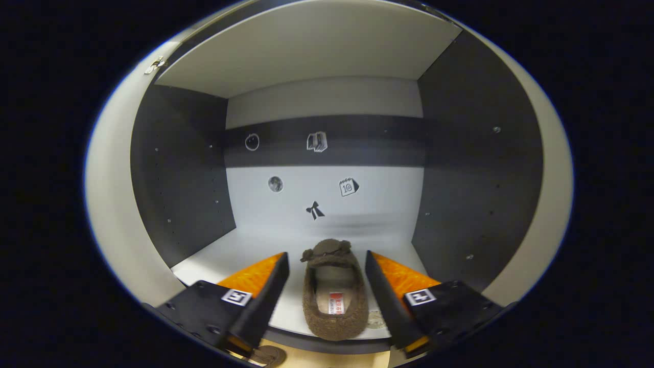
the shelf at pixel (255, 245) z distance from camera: 36.9 cm.
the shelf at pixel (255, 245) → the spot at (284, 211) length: 13.0 cm.
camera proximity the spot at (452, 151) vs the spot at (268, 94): The spot at (452, 151).
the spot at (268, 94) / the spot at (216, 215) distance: 39.0 cm.
